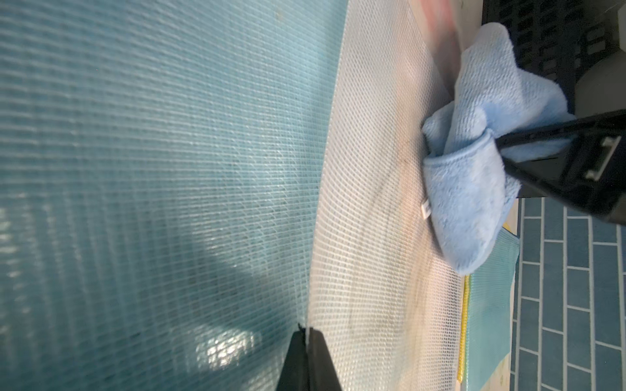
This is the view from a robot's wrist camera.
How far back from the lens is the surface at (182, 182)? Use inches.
2.8in

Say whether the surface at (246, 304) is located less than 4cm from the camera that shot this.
no

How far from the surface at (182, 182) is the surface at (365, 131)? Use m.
0.098m

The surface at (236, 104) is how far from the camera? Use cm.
8.1cm

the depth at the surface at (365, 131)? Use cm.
12.5cm

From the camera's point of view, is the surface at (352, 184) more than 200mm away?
no

